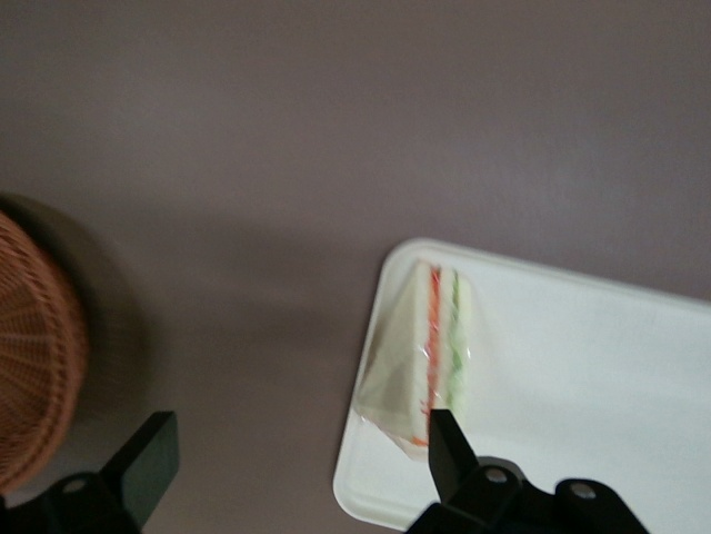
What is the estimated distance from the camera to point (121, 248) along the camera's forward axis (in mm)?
391

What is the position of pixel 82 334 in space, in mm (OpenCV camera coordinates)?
(-234, 52, 363)

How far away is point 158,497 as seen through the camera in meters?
0.13

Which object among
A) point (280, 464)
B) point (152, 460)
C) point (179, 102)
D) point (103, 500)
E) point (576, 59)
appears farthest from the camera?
point (280, 464)

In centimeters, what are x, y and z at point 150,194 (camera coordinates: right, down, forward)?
(-18.5, -7.0, 38.1)

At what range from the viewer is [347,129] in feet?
1.18

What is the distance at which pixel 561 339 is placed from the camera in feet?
1.21

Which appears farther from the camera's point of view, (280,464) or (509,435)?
(280,464)

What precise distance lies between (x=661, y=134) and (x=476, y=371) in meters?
0.24

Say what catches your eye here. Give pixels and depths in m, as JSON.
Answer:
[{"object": "basket", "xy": [34, 355], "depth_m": 0.395}, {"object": "bare desk", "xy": [279, 145], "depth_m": 0.366}, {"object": "tray", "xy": [600, 377], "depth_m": 0.371}, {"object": "sandwich", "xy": [427, 344], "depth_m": 0.366}]

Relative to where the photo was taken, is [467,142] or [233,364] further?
[233,364]

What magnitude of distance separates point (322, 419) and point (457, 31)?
1.157 ft

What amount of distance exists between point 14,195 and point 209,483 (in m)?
0.32

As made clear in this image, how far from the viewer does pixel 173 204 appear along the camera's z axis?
0.38 m

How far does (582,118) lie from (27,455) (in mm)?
545

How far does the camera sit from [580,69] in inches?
13.36

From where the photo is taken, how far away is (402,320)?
37.4 centimetres

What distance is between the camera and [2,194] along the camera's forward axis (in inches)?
15.43
